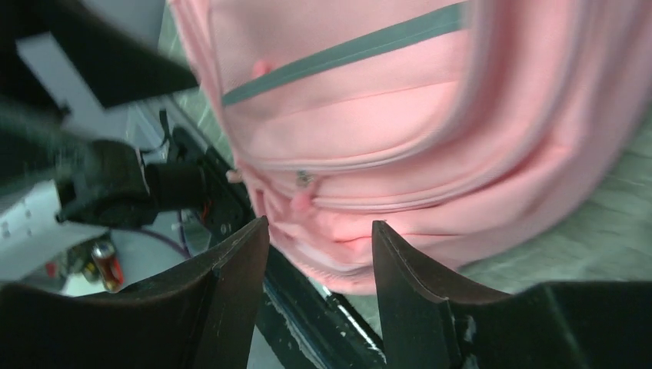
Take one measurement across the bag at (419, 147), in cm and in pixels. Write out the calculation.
Actual size ~ 25.3 cm
Endpoints: (231, 147), (621, 147)
Apparent size = 621 - 231 = 390 px
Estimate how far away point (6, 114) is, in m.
0.120
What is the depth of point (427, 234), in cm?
17.5
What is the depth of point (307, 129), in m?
0.201
